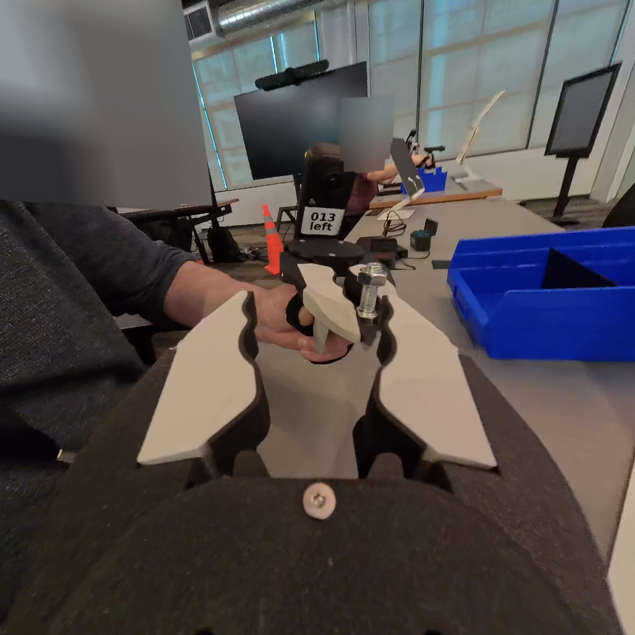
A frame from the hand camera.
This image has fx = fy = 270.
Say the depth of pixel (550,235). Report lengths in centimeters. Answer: 42.7
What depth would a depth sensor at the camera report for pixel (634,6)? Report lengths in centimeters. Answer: 298.5
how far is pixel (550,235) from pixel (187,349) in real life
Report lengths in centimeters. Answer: 55.6
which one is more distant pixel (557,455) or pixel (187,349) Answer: pixel (557,455)
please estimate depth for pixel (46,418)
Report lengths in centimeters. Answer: 21.6
